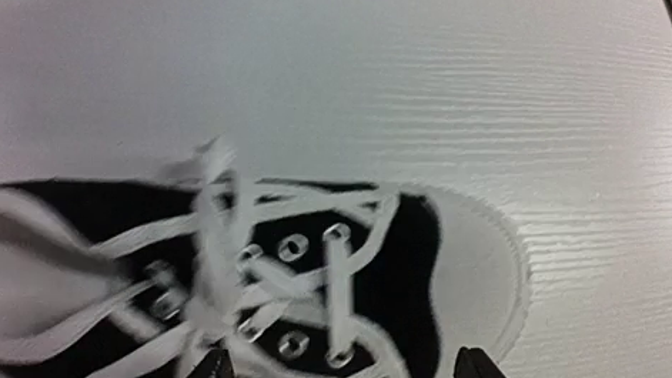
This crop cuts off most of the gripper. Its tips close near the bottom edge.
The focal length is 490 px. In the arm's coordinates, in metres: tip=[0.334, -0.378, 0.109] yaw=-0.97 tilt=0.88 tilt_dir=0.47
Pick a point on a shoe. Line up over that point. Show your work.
Shoe: at (377, 276)
Where the gripper would land: (320, 360)
Offset right in the image ≈ 0.019 m
Offset up in the image ≈ 0.029 m
Image right, in the arm's axes = (cos(yaw), sin(yaw)) = (cos(-0.97), sin(-0.97)) = (0.565, -0.825)
Image up, in the arm's axes = (-sin(yaw), cos(yaw)) = (0.825, 0.565)
Move = offset right × image right + offset up × image up = 0.019 × (0.565, -0.825) + 0.029 × (0.825, 0.565) = (0.035, 0.001) m
New position = tip + move = (0.334, -0.378) + (0.035, 0.001) = (0.369, -0.377) m
Length of the move = √(0.035² + 0.001²) = 0.035 m
Lined up already (within 0.02 m)? 0.035 ≥ 0.02, so no
